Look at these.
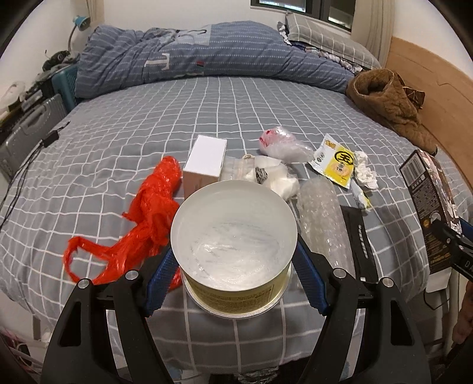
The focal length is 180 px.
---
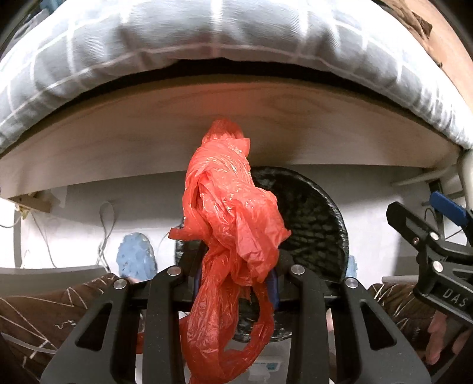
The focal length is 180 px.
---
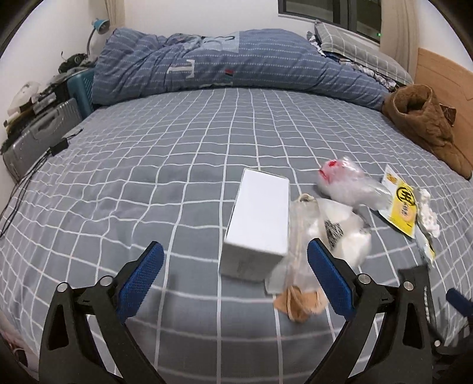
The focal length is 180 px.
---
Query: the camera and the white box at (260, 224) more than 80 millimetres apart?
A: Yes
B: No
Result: A
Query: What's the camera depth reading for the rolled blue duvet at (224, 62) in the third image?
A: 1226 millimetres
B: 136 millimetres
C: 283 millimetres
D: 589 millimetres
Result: D
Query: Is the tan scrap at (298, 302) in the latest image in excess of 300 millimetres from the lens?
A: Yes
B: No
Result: B
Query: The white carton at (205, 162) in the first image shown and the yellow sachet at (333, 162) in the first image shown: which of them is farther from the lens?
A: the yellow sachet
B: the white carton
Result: A
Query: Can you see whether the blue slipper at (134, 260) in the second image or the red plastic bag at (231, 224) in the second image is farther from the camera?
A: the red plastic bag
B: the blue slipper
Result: B
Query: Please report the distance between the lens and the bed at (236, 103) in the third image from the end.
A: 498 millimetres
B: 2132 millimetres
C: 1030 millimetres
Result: A
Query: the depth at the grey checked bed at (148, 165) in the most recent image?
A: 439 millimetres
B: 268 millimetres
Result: B
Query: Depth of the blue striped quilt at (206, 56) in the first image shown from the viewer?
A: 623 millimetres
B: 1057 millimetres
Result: A
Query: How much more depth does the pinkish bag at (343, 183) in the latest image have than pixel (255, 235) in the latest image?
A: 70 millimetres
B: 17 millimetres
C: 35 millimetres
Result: A
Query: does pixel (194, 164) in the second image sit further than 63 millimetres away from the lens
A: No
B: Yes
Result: B
